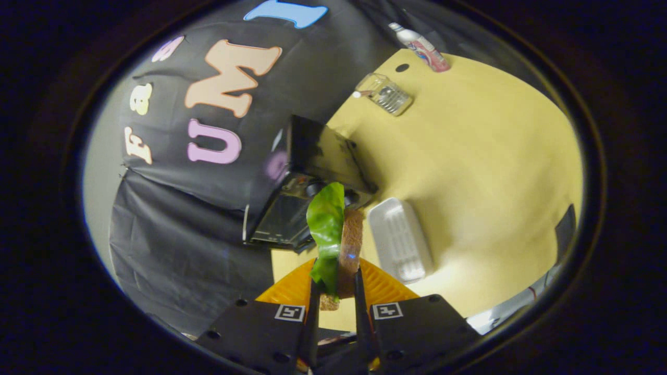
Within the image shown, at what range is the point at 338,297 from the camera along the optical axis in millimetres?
105

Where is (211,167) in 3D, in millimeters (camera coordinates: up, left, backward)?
(169, 703, -755)

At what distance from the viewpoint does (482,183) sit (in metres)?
0.187

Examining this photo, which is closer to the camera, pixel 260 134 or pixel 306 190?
pixel 306 190

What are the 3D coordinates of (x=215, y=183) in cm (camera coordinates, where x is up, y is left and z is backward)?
(7.6, 75.5, -85.8)

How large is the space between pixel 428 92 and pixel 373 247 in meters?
0.429

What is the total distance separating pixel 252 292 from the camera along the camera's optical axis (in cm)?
81.9

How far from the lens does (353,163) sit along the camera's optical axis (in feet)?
1.184

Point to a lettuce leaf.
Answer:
(326,219)

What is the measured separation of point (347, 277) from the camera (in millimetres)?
108

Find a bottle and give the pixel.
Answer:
(421,48)

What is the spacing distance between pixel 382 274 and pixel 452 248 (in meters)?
0.176

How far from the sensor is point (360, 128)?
0.470 metres

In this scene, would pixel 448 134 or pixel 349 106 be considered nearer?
pixel 448 134

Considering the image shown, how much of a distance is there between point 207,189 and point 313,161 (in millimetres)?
1006

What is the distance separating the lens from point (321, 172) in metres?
0.262

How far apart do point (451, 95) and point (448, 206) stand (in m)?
0.269

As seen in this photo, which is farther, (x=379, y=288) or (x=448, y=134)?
(x=448, y=134)

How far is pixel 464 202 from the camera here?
20.9cm

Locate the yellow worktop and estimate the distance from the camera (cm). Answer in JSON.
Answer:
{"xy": [469, 156], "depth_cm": 21.1}
